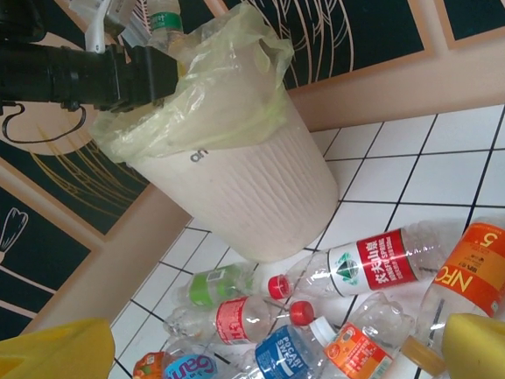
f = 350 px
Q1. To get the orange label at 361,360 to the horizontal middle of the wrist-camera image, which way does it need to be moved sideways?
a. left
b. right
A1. a

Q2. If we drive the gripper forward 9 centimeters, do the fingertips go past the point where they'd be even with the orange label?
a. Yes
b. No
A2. b

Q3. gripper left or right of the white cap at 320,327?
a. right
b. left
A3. b

